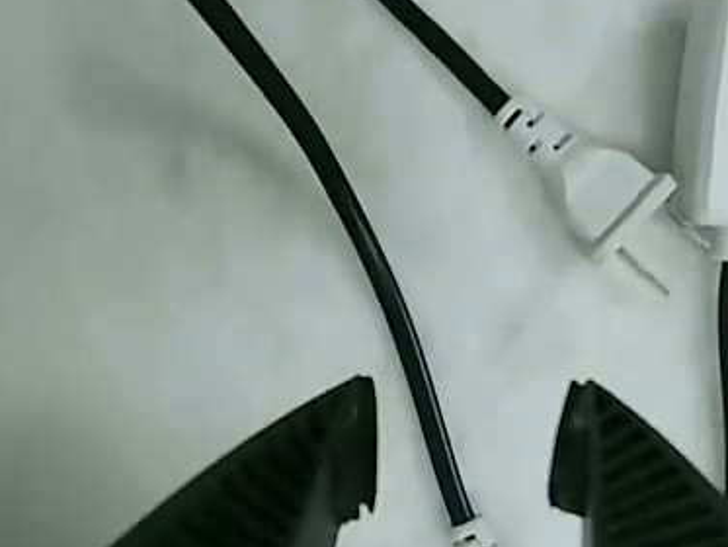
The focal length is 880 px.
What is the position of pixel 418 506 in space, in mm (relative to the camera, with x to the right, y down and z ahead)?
(13, 55, 205)

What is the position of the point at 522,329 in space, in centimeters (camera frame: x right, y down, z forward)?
(3.7, 1.3, 20.6)

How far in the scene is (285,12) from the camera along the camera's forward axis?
0.208 metres

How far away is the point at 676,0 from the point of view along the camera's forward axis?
20.5 cm

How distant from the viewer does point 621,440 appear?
114 mm

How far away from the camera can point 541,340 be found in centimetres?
20.6

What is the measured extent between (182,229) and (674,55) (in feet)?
0.402

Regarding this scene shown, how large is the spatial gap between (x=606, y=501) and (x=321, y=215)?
119 mm

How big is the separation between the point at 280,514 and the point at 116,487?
115 millimetres

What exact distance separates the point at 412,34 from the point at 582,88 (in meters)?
0.042

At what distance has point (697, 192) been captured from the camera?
7.49 inches

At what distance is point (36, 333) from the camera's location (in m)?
0.209

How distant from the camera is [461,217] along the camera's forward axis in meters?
0.207

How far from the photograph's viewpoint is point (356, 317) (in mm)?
207

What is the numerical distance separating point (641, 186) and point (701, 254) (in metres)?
0.026

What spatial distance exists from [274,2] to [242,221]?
0.167ft

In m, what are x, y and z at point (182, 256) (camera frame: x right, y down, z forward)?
(-0.042, -0.004, 0.208)

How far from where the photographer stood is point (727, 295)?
199mm
